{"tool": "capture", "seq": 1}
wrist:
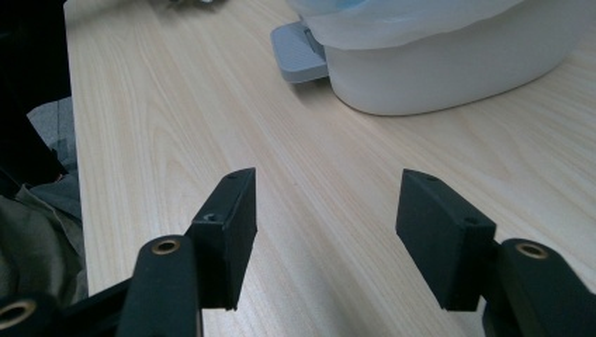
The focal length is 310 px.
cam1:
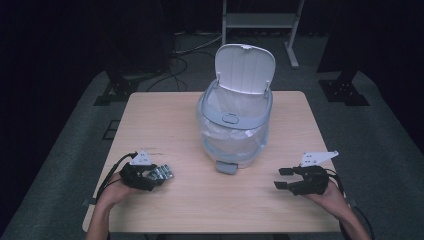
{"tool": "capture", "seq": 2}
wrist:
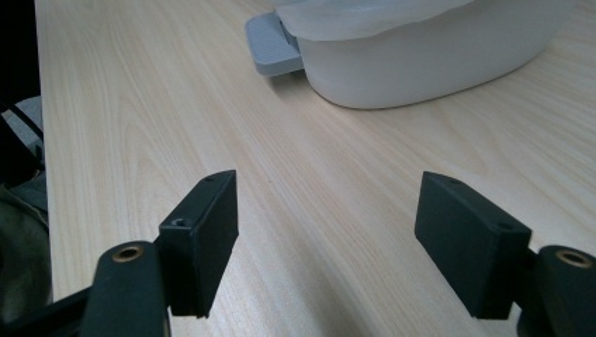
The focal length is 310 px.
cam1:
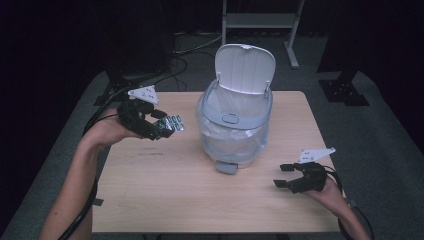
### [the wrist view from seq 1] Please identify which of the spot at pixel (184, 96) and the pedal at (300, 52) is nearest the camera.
pedal at (300, 52)

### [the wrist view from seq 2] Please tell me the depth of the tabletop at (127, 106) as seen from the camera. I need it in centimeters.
25.5

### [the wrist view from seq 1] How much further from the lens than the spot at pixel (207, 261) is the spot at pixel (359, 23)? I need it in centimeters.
7.7

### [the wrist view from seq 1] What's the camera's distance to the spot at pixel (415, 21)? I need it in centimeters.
13.9

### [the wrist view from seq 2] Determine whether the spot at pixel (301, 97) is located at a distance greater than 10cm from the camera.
yes

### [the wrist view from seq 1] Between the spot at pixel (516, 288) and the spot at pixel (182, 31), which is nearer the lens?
spot at pixel (516, 288)

